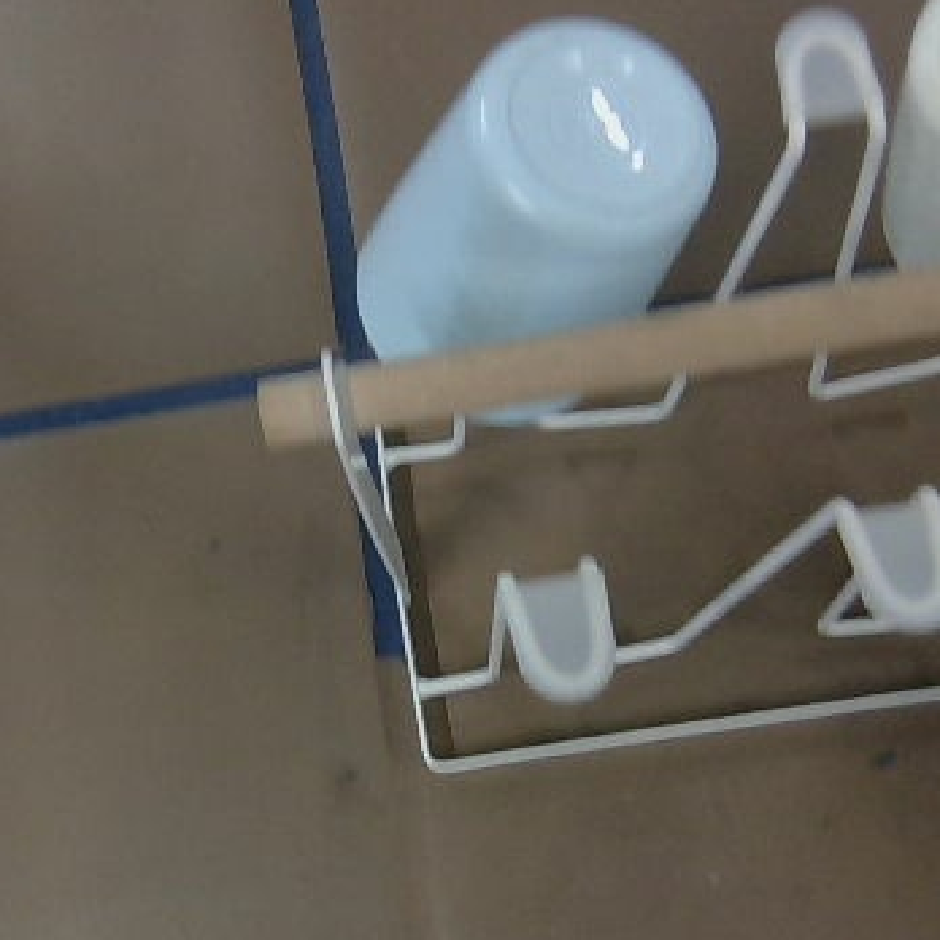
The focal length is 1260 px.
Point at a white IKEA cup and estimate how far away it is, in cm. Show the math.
Position in the image: (541, 217)
Opposite edges: (427, 140), (652, 290)
Size in the image = √((652 − 427)² + (290 − 140)²) = 270 px
Actual size ≈ 6.2 cm
Depth = focal length × actual size / size in the image = 1260 × 6.2 / 270 = 28.9 cm
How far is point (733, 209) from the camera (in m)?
0.425
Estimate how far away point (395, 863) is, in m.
0.399
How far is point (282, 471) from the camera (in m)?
0.429
